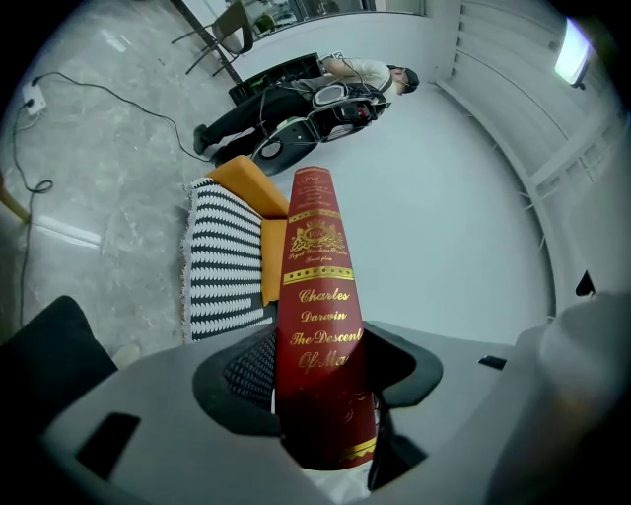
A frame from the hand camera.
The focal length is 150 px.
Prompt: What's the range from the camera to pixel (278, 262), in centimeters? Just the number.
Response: 80.0

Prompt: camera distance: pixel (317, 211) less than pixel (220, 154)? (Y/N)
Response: Y

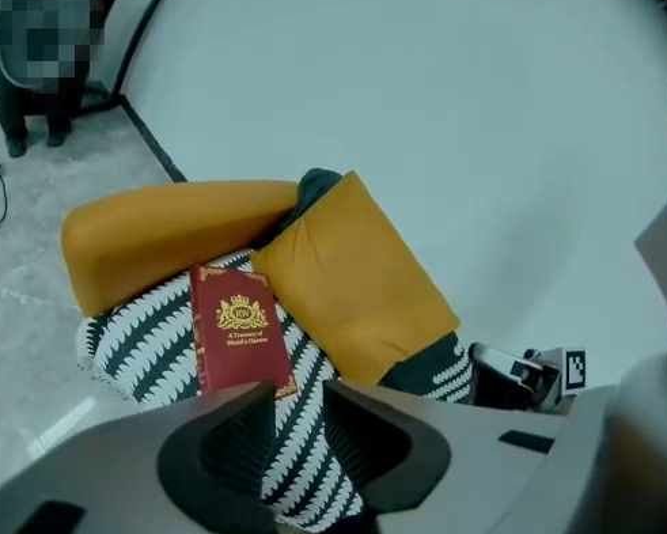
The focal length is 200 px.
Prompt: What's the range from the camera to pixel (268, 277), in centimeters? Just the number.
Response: 46.6

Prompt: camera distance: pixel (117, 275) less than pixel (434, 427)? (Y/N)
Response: N

